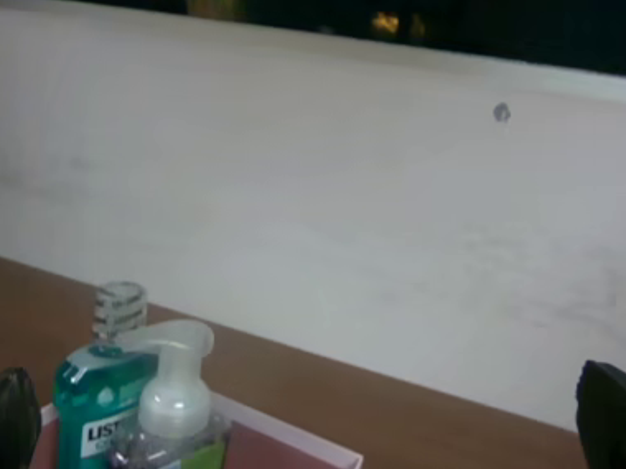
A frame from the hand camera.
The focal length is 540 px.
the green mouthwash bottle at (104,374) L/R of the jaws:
left
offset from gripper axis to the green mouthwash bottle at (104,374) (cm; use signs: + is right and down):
-12.0, 16.5
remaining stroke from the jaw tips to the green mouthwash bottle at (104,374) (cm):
18.4
